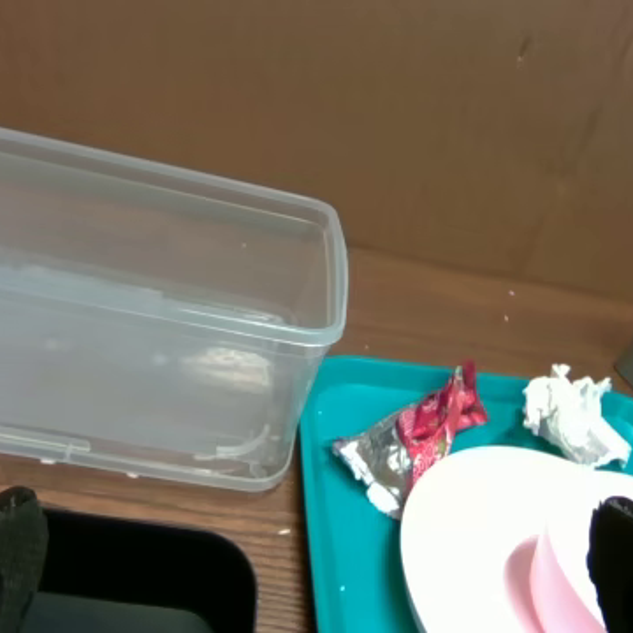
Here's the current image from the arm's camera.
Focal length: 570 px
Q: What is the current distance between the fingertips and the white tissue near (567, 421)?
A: about 31.9 centimetres
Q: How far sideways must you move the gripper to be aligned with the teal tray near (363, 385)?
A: 3.1 centimetres right
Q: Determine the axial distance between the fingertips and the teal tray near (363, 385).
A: about 27.5 centimetres
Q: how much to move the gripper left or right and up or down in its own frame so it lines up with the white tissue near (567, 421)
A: 16.0 centimetres right / 15.0 centimetres down
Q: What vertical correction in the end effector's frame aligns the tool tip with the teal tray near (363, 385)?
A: 15.1 centimetres down
